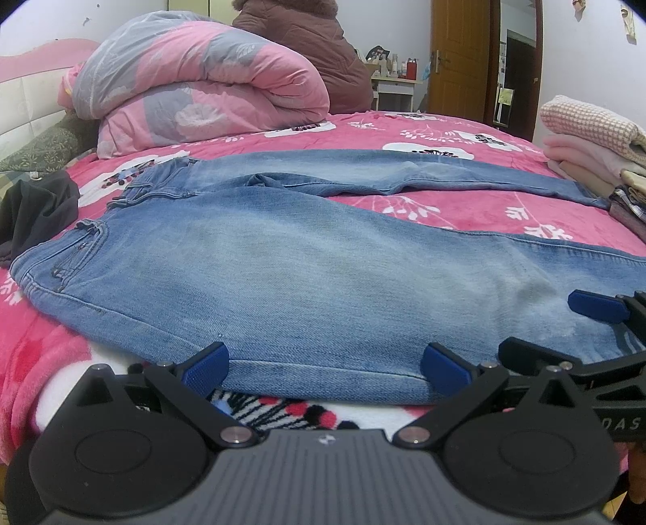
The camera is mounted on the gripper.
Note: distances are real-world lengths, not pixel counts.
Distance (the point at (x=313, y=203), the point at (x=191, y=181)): 21.1 centimeters
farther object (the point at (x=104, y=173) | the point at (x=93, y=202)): the point at (x=104, y=173)
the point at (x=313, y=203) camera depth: 25.7 centimeters
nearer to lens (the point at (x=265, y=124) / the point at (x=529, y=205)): the point at (x=529, y=205)
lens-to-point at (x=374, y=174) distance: 40.3 centimeters
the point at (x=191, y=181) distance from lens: 36.4 centimeters
